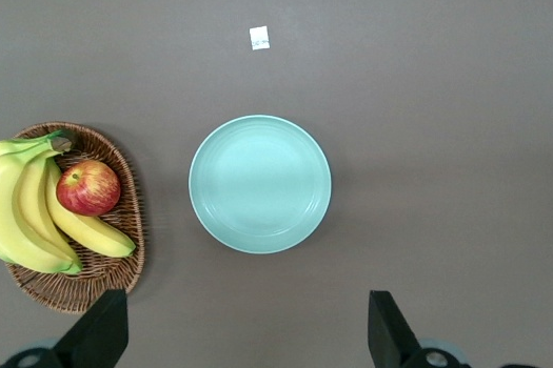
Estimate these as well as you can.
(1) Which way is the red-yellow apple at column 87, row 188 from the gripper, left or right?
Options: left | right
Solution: left
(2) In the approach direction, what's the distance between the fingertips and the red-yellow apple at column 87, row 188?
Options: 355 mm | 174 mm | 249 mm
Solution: 355 mm
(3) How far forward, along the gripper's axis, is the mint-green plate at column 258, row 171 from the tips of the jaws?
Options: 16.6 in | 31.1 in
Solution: 16.6 in
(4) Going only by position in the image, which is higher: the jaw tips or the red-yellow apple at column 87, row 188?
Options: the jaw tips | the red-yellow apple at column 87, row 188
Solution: the red-yellow apple at column 87, row 188
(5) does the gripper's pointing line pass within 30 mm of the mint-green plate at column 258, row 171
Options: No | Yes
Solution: Yes
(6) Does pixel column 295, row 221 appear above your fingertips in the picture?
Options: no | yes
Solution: yes
